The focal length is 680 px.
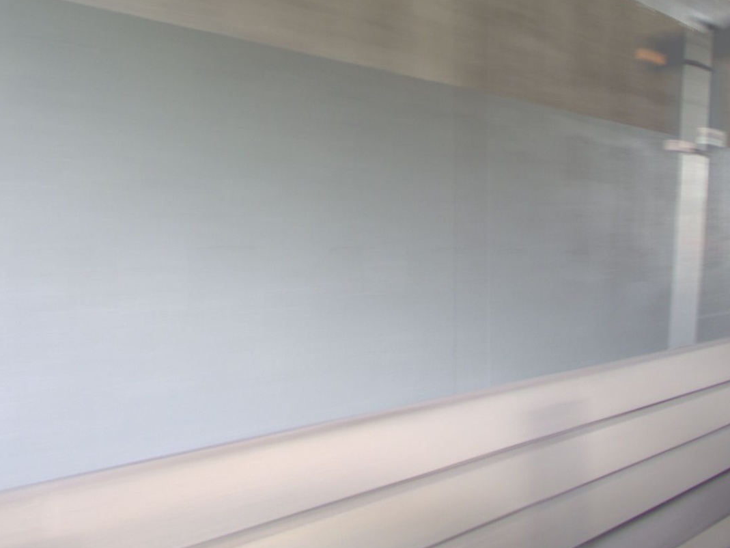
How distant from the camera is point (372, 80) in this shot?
5105mm

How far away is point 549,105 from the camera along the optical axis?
251 inches

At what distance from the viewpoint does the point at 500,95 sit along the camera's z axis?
19.5 feet

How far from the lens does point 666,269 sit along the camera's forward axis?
7.70 meters

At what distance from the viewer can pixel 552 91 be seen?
641 centimetres

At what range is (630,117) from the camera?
23.8 ft

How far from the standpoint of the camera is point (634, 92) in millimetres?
7291
